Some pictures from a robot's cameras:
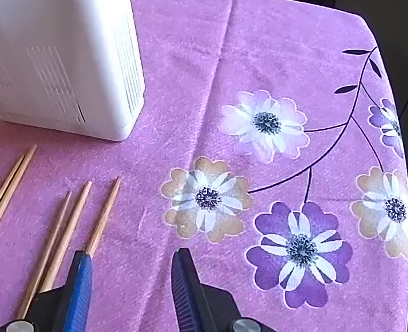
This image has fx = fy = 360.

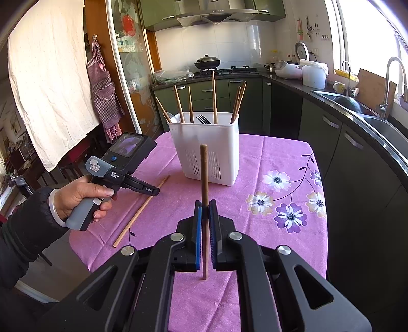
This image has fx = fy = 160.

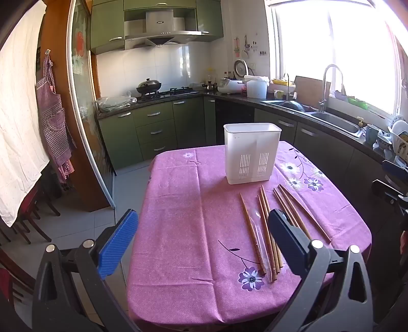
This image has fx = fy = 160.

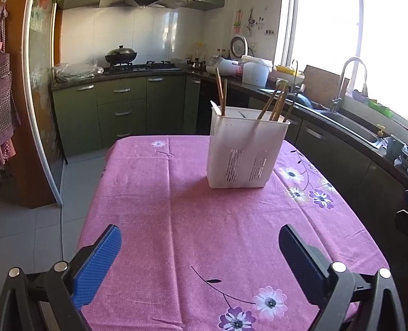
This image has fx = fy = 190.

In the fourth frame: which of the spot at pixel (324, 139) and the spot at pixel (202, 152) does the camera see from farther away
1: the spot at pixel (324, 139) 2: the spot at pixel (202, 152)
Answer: 1
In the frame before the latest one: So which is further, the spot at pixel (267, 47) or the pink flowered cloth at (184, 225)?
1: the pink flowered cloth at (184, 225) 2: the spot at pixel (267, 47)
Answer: 2
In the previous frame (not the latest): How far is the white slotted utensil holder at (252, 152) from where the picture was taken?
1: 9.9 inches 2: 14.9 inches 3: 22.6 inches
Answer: 2
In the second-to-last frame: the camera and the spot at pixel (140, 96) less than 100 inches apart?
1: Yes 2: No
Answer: 1
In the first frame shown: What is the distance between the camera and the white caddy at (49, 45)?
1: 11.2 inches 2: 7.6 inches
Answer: 2
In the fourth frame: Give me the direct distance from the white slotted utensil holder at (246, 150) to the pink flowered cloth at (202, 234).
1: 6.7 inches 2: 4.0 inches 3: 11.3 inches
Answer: 1
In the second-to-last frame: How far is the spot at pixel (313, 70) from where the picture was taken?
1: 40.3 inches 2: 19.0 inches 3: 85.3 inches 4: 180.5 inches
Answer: 1
